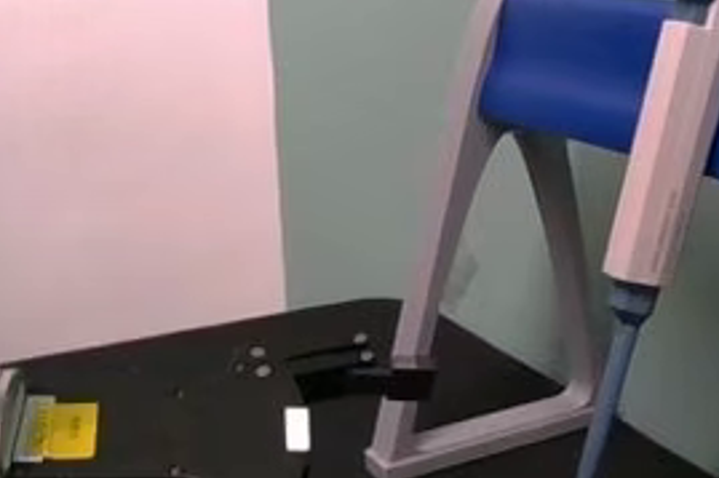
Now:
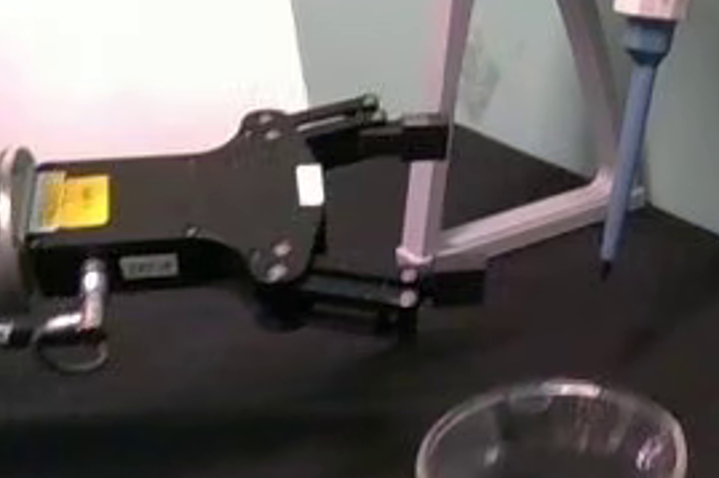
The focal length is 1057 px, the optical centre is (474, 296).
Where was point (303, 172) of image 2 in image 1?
[292, 415]
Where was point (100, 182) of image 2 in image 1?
[88, 412]
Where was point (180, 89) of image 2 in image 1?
[161, 241]
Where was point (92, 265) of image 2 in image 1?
out of view
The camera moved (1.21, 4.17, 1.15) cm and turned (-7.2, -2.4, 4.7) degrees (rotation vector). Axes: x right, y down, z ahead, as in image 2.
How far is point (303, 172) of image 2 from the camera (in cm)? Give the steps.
In image 1: (292, 415)
Lens distortion: small
Corrected for the turn = (292, 415) rotated by (7.2, 2.4, -4.7) degrees = (343, 294)
Disparity in y = 294 - 172 = 122 px
Pixels from centre = 294 - 296 = -2 px
Depth = (focal length × move down - pixels from centre × move ahead) / disparity = (1057 × 4.17 - (-2) × 1.15) / 122 = (4407.69 - (-2.3)) / 122 = 4409.99 / 122 = 36.1 cm
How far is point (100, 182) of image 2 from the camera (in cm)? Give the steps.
In image 1: (88, 412)
Lens distortion: small
Corrected for the turn = (88, 412) rotated by (7.2, 2.4, -4.7) degrees = (145, 307)
Disparity in y = 307 - 182 = 125 px
Pixels from centre = 307 - 296 = 11 px
Depth = (focal length × move down - pixels from centre × move ahead) / disparity = (1057 × 4.17 - 11 × 1.15) / 125 = (4407.69 - 12.65) / 125 = 4395.04 / 125 = 35.2 cm
